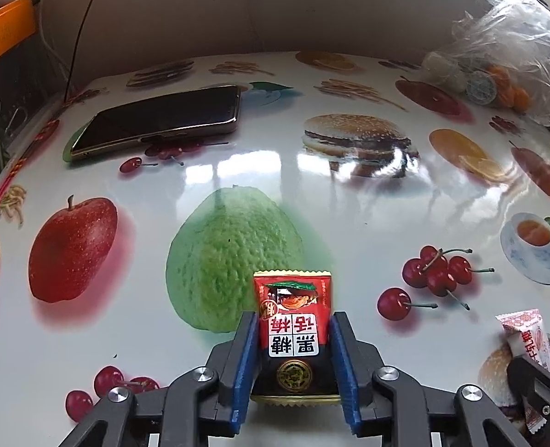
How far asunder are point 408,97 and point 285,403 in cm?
30.7

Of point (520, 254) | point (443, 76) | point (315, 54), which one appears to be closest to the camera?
point (520, 254)

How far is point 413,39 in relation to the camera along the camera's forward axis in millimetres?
328

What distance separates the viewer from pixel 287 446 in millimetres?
91

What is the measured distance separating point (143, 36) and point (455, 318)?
0.476m

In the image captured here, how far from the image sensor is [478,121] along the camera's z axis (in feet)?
0.818

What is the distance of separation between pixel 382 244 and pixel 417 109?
184mm

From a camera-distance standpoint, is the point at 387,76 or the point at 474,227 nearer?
the point at 474,227

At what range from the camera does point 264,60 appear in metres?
0.316

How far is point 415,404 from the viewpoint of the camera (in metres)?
0.057

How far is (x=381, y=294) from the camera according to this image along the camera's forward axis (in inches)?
5.21

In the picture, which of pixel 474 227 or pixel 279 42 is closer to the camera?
pixel 474 227

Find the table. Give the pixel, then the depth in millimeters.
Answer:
(340, 198), 171 millimeters

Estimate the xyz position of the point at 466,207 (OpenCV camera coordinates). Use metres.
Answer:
(0.136, -0.014, 0.168)

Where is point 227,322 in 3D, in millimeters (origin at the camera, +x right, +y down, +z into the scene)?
(-23, 46, 125)

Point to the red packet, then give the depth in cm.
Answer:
[294, 331], 10.8 cm

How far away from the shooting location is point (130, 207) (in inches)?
6.71

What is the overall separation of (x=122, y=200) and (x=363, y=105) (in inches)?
8.78

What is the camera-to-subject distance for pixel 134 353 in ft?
0.377
